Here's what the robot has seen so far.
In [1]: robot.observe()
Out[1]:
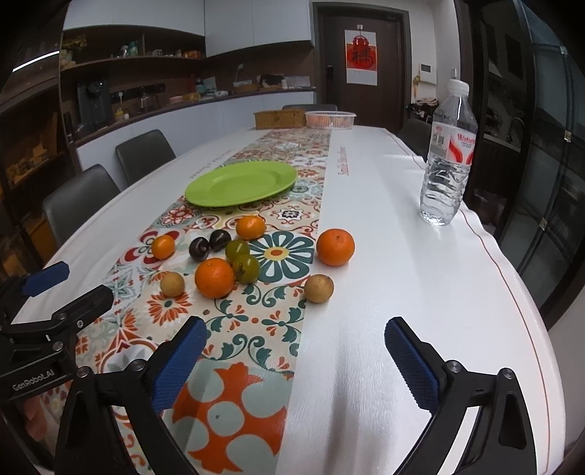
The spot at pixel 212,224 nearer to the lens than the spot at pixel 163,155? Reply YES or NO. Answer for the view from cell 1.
YES
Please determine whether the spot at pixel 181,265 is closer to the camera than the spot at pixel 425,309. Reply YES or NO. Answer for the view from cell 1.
NO
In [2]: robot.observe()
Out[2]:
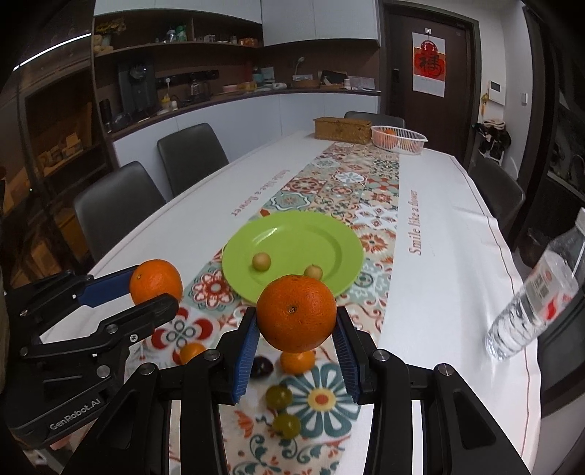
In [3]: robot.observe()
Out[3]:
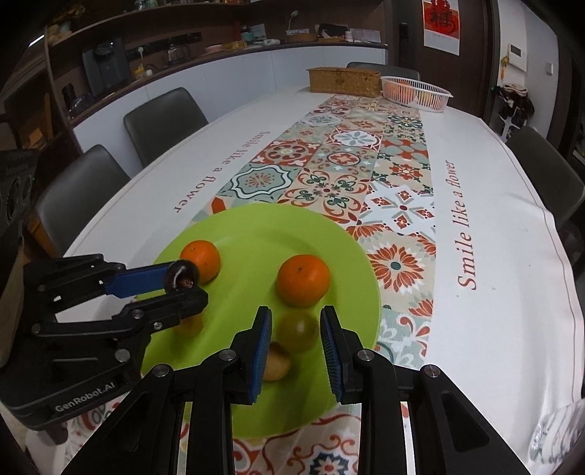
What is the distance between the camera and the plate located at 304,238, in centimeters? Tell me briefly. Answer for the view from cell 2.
Approximately 39.1 cm.
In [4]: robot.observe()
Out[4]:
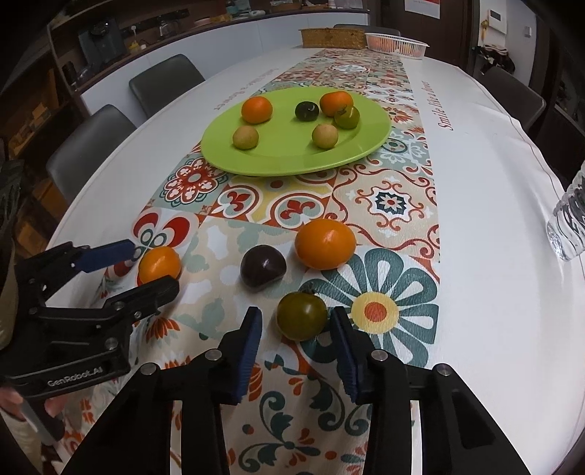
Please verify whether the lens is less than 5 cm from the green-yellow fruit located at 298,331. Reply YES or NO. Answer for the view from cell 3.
NO
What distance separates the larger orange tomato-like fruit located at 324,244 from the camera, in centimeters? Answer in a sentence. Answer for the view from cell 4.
The depth is 12.8 cm.
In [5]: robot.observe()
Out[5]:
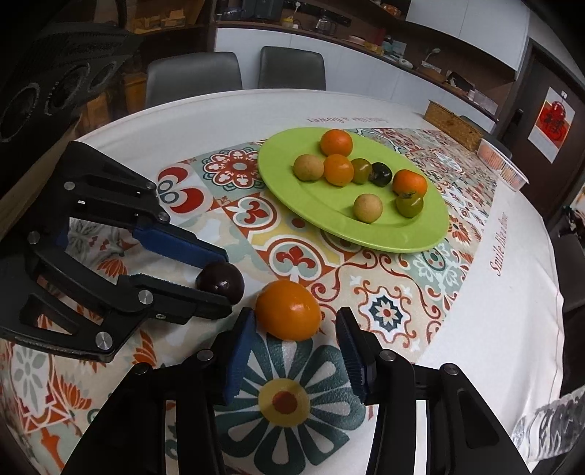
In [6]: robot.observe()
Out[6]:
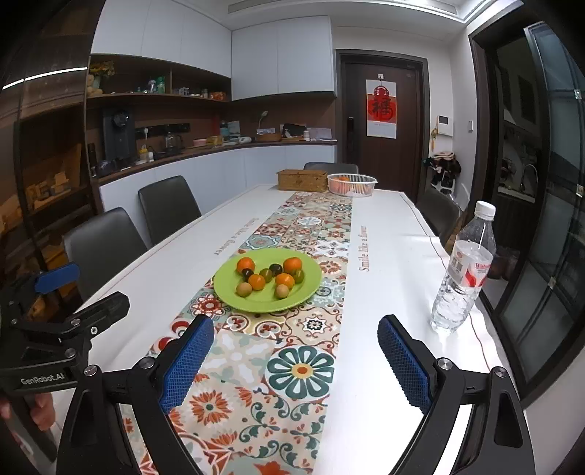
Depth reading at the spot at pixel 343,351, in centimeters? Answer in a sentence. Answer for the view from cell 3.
That's 7.6 cm.
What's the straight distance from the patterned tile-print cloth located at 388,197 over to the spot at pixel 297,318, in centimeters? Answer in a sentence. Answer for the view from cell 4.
It comes to 12.3 cm.
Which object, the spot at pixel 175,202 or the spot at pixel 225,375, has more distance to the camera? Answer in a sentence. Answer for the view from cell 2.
The spot at pixel 175,202 is the more distant one.
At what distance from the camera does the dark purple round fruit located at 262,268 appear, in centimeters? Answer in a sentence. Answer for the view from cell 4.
I'd say 13.1 cm.
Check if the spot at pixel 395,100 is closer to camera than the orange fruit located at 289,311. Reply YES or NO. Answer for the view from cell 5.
NO
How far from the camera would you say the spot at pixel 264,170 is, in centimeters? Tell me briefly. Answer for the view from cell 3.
Roughly 32.8 cm.
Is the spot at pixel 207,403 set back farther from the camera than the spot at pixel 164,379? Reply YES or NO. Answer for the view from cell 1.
YES
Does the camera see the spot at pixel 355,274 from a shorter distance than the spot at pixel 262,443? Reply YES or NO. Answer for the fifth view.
NO
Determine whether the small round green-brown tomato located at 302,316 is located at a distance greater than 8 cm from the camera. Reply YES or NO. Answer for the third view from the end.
YES
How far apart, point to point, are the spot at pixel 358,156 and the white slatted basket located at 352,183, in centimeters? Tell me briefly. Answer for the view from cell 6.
Estimated: 150.1 cm.
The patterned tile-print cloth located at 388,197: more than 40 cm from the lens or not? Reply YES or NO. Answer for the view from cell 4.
NO
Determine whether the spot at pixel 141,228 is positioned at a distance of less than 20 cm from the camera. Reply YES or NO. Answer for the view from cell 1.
NO
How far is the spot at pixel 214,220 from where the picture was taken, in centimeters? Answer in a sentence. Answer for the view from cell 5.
The spot at pixel 214,220 sits about 17.1 cm away.
